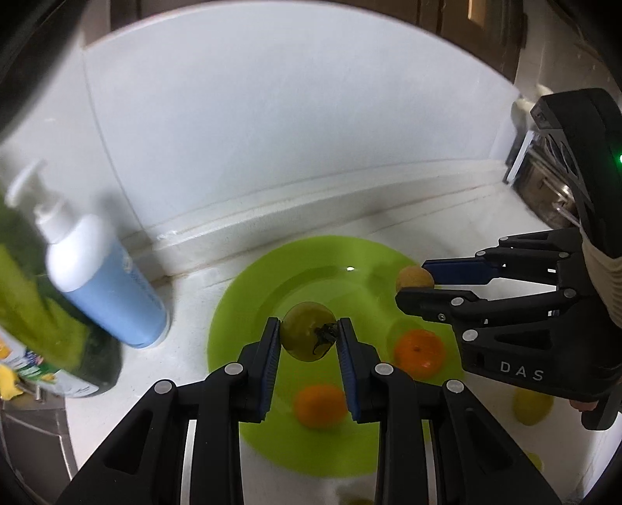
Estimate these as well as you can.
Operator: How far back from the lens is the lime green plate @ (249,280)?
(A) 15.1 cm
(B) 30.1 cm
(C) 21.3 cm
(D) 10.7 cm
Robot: C
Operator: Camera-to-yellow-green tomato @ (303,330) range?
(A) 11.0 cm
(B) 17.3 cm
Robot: A
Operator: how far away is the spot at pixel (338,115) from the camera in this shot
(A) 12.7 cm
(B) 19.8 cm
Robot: B
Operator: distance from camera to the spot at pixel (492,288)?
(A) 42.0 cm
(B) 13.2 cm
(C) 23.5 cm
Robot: C
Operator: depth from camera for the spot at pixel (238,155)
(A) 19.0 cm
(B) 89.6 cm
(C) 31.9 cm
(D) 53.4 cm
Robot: A
